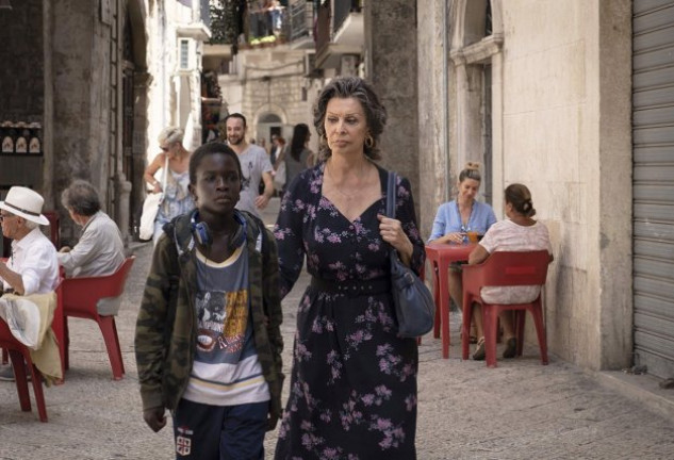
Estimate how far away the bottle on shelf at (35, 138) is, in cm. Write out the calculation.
Opposite edges: (34, 122), (35, 154)
True size ≈ 34.3 cm
Apparent size = √((35 − 34)² + (154 − 122)²) = 32 px
Focal length ≈ 1380 px
Depth = focal length × true size ÷ apparent size = 1380 × 34.3 ÷ 32 = 1479.2 cm
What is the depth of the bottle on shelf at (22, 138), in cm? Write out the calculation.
Opposite edges: (23, 122), (21, 154)
True size ≈ 33.7 cm
Apparent size = √((23 − 21)² + (154 − 122)²) = 32 px
Depth = focal length × true size ÷ apparent size = 1380 × 33.7 ÷ 32 = 1453.3 cm
